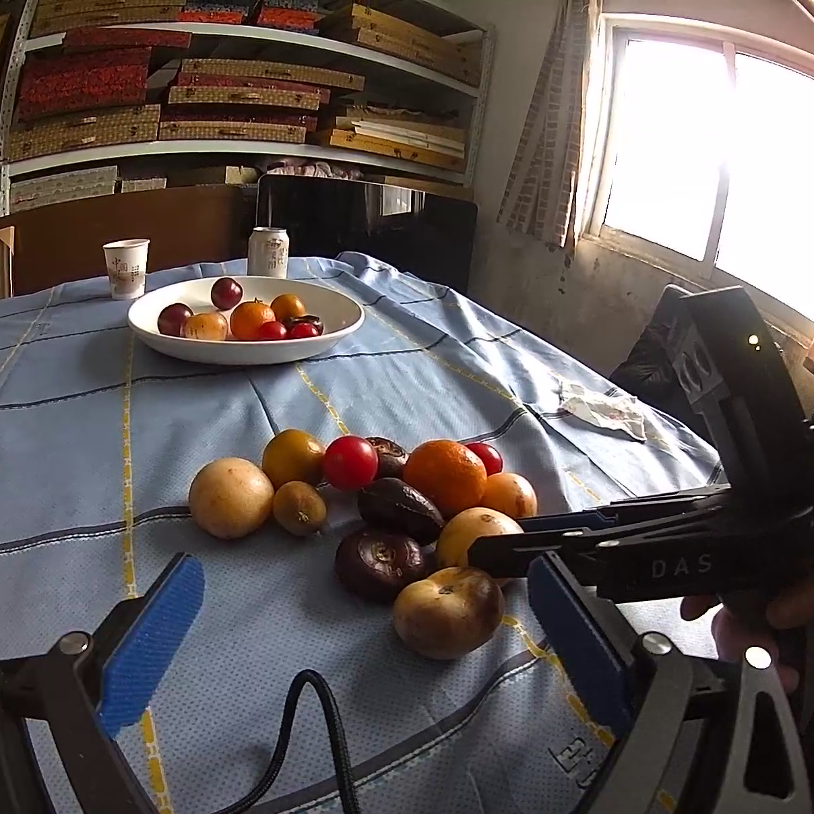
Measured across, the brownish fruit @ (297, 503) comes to 25 millimeters.
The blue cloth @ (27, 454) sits 223 millimeters from the camera.
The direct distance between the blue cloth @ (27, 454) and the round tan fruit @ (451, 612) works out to 288 millimeters.
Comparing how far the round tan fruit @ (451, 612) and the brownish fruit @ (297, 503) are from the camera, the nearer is the round tan fruit.
